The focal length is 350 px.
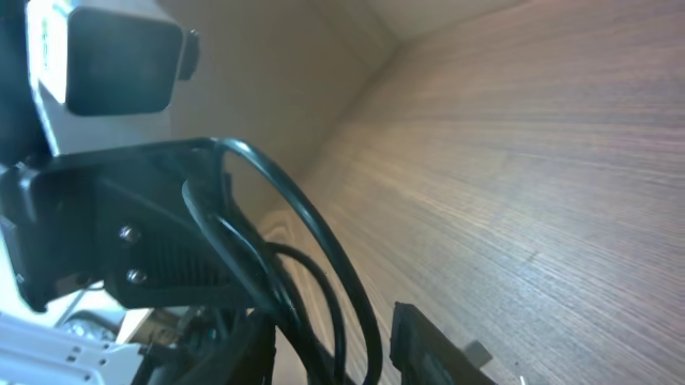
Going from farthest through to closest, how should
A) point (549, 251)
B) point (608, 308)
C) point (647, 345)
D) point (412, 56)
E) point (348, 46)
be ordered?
1. point (348, 46)
2. point (412, 56)
3. point (549, 251)
4. point (608, 308)
5. point (647, 345)

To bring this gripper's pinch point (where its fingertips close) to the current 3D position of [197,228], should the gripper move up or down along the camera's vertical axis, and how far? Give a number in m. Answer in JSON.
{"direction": "up", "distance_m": 0.021}

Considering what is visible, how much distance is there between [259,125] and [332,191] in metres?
0.310

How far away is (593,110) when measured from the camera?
340mm

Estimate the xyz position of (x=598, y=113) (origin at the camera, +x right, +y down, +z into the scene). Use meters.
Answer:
(0.252, -0.076, 0.333)

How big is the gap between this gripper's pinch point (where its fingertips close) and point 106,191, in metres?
0.104

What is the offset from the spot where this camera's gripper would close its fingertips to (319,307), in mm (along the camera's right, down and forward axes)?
(-28, 131, 402)

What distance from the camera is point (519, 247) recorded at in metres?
0.314

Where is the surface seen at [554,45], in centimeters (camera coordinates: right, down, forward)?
(27.9, -18.9, 44.3)

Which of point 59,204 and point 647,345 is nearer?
point 59,204

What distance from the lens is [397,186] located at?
0.530 metres

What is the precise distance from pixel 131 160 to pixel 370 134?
61.8 centimetres

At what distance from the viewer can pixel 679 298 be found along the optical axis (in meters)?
0.213

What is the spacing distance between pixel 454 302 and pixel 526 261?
76mm

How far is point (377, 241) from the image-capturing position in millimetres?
489

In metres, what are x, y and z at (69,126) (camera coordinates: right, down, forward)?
(-0.099, -0.024, 0.126)

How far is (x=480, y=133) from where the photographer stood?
45.6 cm

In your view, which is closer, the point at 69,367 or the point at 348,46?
the point at 69,367

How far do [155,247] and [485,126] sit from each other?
1.394 ft

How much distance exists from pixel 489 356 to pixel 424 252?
142 millimetres

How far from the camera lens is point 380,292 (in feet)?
1.378

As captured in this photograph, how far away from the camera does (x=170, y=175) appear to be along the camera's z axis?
0.143m

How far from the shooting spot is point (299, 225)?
738 millimetres

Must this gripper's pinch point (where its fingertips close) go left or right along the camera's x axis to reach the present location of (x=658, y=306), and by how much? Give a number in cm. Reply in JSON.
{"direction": "right", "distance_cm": 20.2}

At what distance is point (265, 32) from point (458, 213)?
683mm

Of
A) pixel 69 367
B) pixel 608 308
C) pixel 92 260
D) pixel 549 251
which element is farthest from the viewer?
pixel 69 367

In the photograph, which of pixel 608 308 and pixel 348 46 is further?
pixel 348 46
